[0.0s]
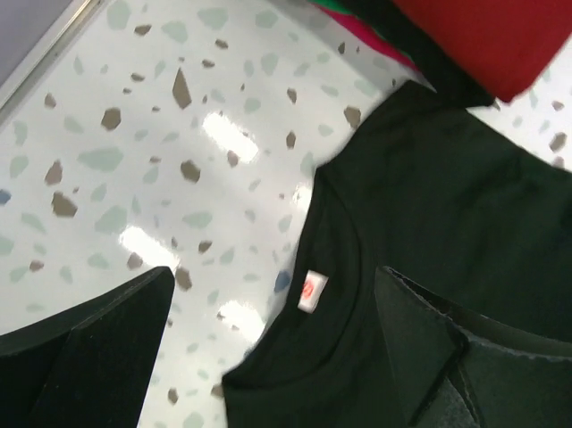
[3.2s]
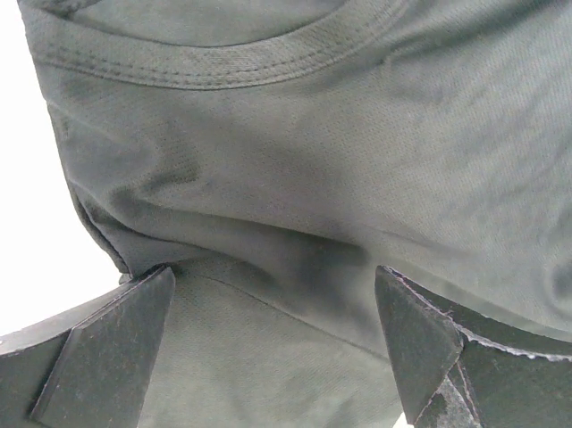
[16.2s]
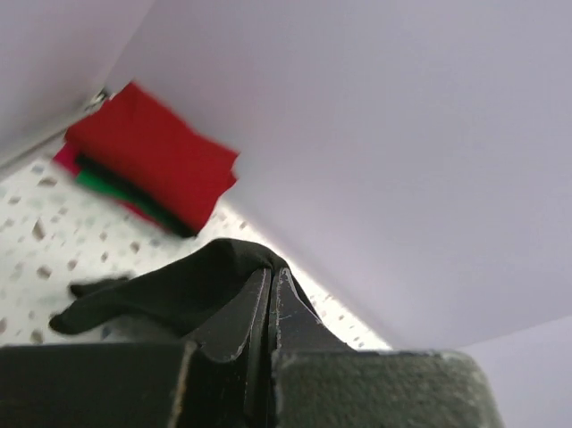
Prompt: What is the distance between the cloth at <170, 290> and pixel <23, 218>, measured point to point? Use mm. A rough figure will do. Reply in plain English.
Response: Close to 433 mm.

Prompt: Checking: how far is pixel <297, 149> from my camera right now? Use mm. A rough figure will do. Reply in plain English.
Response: Approximately 749 mm.

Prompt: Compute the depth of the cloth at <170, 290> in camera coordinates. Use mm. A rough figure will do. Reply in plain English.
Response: Estimated at 224 mm.

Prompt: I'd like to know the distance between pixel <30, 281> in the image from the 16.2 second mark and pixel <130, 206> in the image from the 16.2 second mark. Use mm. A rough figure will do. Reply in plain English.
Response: ~202 mm

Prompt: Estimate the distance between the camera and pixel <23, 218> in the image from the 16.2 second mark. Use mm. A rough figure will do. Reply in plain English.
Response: Pixel <23, 218> in the image from the 16.2 second mark sits about 512 mm away.

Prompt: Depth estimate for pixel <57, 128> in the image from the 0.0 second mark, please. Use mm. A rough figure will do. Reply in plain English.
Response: Roughly 279 mm from the viewpoint.

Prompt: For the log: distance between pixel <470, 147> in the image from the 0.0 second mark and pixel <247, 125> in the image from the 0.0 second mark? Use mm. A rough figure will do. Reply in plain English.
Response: The distance is about 199 mm.

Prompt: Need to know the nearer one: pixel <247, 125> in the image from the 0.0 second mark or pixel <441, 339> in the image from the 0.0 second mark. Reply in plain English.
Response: Pixel <441, 339> in the image from the 0.0 second mark is closest.

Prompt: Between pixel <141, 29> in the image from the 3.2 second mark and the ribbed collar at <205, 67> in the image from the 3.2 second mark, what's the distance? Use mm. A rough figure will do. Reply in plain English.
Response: Somewhere around 23 mm.

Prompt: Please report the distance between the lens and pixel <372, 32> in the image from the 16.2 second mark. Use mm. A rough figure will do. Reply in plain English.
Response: Around 587 mm.

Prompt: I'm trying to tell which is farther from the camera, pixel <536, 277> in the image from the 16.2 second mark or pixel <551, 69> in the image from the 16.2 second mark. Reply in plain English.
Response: That's pixel <536, 277> in the image from the 16.2 second mark.

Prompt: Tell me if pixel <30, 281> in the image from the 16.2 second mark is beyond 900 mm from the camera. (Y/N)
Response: N

